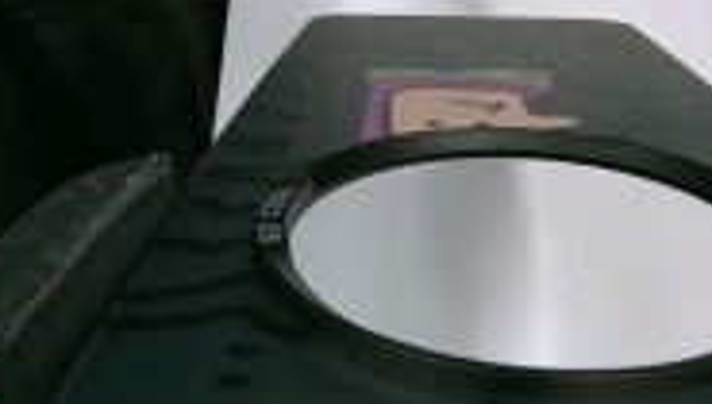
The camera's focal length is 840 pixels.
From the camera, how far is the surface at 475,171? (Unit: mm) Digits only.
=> 251
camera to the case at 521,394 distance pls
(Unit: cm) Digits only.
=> 6.3
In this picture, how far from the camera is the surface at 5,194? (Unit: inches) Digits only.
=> 11.4
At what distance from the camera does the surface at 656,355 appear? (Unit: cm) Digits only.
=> 22.4
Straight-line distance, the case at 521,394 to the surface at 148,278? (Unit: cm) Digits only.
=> 3.6
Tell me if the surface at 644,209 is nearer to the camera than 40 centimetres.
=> Yes.
